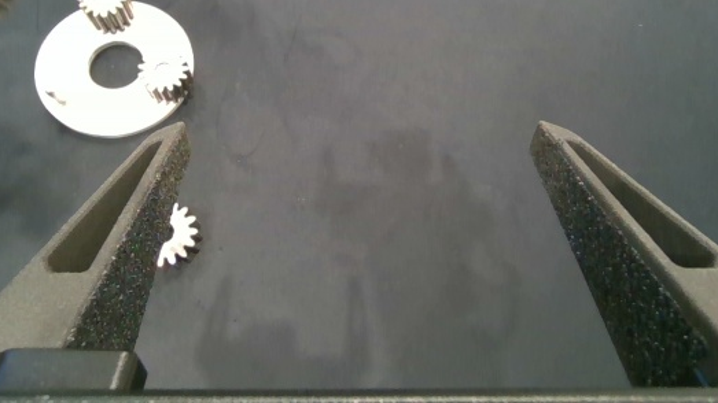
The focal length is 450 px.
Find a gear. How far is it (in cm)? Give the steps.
Pixel: (179, 236)
Endpoints: (173, 265), (188, 214)
Span in pixels = sqrt((188 - 173)^2 + (265 - 214)^2) = 53 px
Real span: about 4.1 cm
Distance from the camera = focal length * real span / span in pixels = 450 * 4.1 / 53 = 34.8 cm
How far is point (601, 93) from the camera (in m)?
0.46
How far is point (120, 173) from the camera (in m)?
0.10
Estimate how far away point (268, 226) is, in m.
0.38
